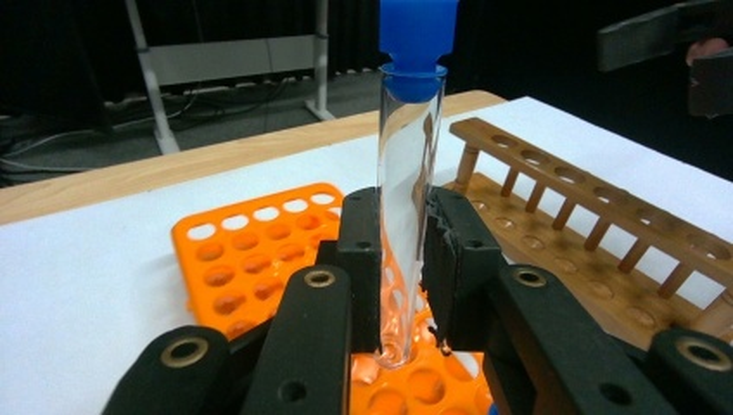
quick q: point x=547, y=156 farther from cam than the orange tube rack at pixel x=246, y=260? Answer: Yep
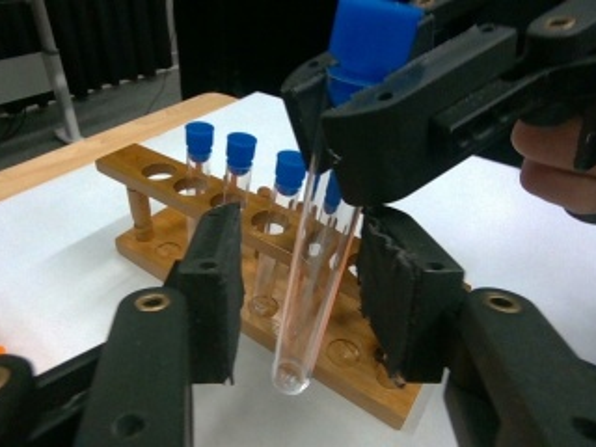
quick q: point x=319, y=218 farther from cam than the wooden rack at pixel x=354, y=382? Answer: Nope
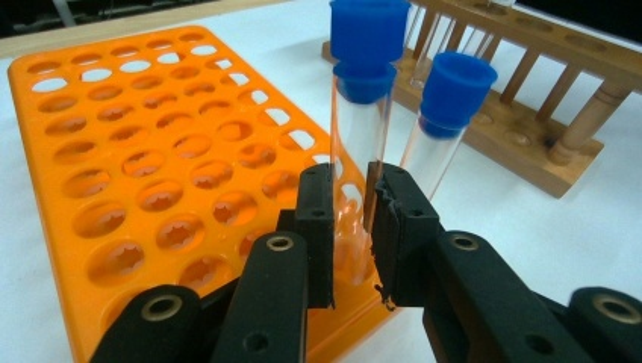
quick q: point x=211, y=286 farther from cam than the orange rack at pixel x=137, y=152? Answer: Nope
